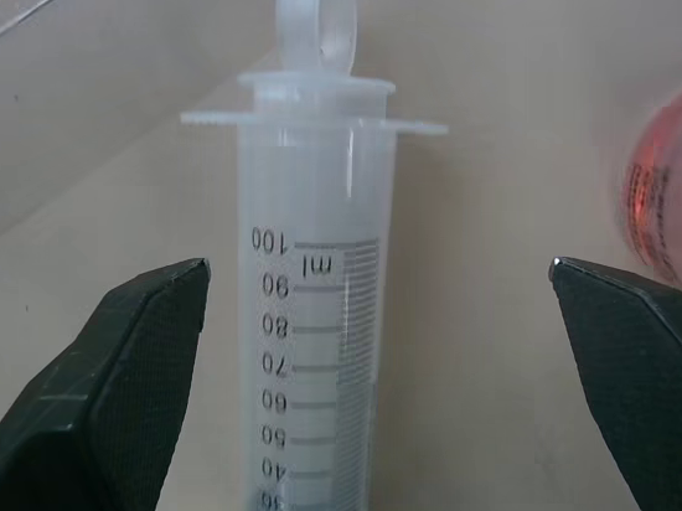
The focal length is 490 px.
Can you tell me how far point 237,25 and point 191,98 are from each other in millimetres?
21

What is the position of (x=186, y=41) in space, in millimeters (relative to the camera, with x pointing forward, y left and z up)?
(121, 39, 54)

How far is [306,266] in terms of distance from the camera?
103 millimetres

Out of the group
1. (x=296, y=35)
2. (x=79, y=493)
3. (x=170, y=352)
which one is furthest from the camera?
(x=296, y=35)

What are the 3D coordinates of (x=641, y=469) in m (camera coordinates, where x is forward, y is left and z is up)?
(0.072, -0.044, -0.031)

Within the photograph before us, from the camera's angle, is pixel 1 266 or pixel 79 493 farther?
pixel 1 266

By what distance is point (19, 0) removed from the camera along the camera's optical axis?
120 millimetres

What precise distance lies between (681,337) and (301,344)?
0.227 ft

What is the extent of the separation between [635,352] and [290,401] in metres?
0.07

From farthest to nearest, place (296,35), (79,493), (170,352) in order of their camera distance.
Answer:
(296,35) → (170,352) → (79,493)

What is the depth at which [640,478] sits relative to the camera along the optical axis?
7.2 cm

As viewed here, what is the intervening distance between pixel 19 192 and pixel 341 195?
9.2cm

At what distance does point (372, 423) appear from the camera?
0.12 meters

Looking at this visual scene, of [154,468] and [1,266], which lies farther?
[1,266]

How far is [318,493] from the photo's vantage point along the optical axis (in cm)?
11.7

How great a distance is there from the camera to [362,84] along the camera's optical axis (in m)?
0.10

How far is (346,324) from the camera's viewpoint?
0.358ft

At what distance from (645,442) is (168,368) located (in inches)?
2.81

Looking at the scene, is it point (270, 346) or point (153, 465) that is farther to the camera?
point (270, 346)

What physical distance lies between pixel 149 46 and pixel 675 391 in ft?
0.43

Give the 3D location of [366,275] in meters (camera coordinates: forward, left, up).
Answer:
(0.109, -0.006, -0.004)

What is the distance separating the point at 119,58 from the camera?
0.12 metres

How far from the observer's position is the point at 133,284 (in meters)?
0.08
